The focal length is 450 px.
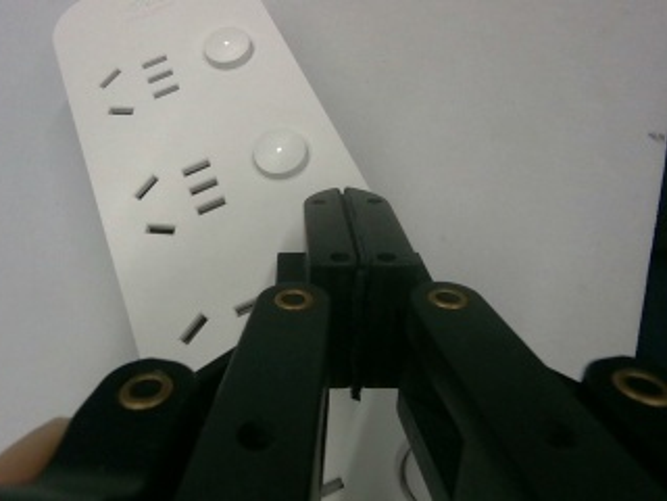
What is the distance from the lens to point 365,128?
0.158 metres

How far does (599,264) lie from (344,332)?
0.092 meters

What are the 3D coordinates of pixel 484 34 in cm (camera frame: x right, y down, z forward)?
(5.6, -8.1, 17.1)

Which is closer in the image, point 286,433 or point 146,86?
point 286,433

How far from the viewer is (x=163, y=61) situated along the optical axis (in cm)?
13.3

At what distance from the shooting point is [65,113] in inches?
6.53

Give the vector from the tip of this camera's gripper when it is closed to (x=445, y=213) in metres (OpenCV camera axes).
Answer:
(0.030, -0.018, 0.031)

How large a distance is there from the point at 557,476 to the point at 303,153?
0.294 feet

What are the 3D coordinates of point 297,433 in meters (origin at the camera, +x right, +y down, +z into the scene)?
(-0.004, 0.021, 0.052)

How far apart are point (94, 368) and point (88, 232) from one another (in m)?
0.046

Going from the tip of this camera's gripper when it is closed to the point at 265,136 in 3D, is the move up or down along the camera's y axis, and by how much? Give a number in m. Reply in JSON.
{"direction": "up", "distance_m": 0.036}

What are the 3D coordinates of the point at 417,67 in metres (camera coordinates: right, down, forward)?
(0.031, -0.067, 0.167)

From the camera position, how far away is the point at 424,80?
6.47 inches

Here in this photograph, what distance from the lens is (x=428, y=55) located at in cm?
16.9

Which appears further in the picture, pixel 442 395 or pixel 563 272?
pixel 563 272

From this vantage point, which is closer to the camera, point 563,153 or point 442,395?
point 442,395

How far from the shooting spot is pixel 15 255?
14.4cm

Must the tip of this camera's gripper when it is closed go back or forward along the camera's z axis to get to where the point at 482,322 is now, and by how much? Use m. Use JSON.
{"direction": "back", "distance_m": 0.041}

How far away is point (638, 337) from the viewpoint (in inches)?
5.11

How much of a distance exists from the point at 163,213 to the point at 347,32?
0.109 m

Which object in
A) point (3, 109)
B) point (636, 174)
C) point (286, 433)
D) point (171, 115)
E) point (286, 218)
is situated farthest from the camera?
point (3, 109)

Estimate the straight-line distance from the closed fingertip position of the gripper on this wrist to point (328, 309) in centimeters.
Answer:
3.9

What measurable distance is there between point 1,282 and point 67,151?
5.2cm

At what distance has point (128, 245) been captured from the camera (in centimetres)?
11.0

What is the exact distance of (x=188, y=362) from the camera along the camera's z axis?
93 mm

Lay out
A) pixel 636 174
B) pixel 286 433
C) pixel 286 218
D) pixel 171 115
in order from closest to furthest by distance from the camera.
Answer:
pixel 286 433 < pixel 286 218 < pixel 171 115 < pixel 636 174

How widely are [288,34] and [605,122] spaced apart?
118 millimetres
